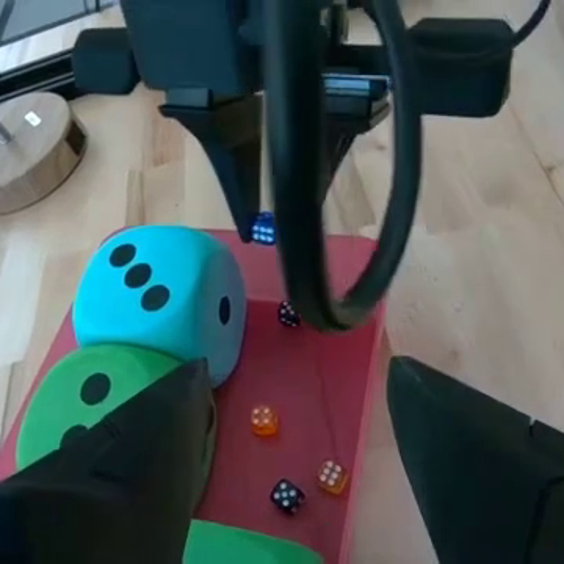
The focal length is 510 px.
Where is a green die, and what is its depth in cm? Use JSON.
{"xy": [102, 373], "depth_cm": 25.8}
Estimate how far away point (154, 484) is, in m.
0.07
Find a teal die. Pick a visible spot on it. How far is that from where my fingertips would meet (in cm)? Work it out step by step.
Where the fingertips would meet: at (301, 375), depth ≈ 11.0 cm
Teal die: at (162, 296), depth ≈ 27.5 cm
Ahead = object depth - fingertip depth = 27.5 - 11.0 = 16.5 cm
Right of the fingertips ≈ -6.0 cm
Down from the fingertips ≈ -1.3 cm
Straight-line distance = √(ahead² + right² + down²) = √(16.5² + (-6.0)² + (-1.3)²) = 17.6 cm
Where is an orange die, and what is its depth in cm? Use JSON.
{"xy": [262, 415], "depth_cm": 29.9}
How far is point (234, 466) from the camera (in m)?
0.30
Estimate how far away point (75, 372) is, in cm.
26.3
